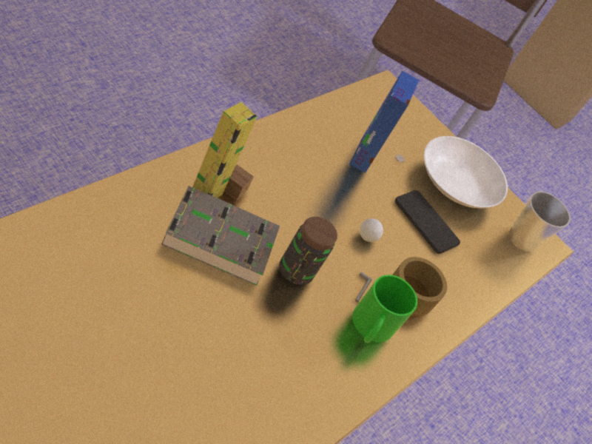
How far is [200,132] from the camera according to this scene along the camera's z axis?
266.7 cm

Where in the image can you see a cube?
[238, 183]

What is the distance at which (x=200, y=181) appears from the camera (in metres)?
1.377

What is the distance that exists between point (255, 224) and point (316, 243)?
0.458 feet

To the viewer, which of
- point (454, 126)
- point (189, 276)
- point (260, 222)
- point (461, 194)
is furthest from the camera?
point (454, 126)

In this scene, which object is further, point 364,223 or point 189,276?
point 364,223

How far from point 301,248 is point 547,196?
0.588 metres

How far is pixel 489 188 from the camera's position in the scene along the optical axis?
1684mm

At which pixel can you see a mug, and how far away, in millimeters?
[377,316], 1300 millimeters

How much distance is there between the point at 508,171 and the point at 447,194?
1.636 metres

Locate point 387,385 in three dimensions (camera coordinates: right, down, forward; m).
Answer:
(0.147, 0.262, 1.299)

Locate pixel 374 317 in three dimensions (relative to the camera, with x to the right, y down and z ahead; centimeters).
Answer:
(12.6, 15.4, 130.6)

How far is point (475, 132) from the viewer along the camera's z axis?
3.217 meters

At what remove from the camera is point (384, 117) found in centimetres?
149.5

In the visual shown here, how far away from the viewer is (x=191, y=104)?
2733 millimetres

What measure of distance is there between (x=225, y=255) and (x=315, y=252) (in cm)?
14.6

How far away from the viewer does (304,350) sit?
128.3 centimetres

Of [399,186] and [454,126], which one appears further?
[454,126]

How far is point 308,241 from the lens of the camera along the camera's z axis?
1.281 metres
